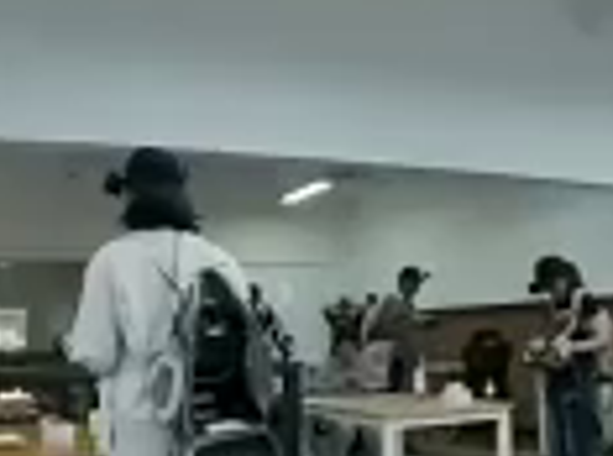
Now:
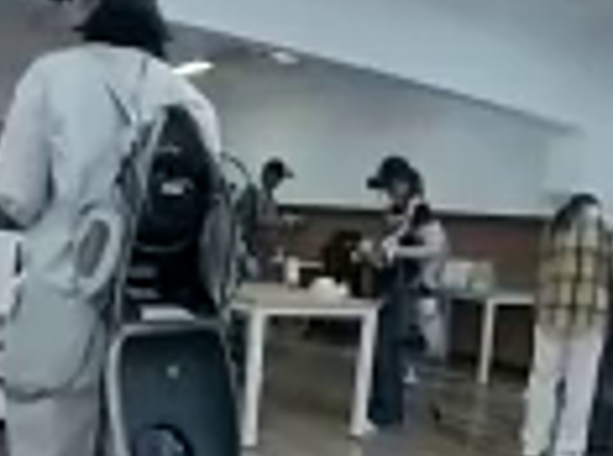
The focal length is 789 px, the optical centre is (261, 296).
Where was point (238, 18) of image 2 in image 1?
[343, 143]
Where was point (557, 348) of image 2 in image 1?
out of view
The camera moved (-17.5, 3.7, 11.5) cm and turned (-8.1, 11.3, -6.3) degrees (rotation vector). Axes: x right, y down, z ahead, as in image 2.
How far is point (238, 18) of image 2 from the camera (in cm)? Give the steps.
Match in image 1: (343, 143)
Lens distortion: too large to triangulate
Estimated depth ≈ 425.5 cm
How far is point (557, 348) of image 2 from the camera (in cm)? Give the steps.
Match in image 1: out of view, so can't triangulate
Estimated depth ≈ 405.4 cm
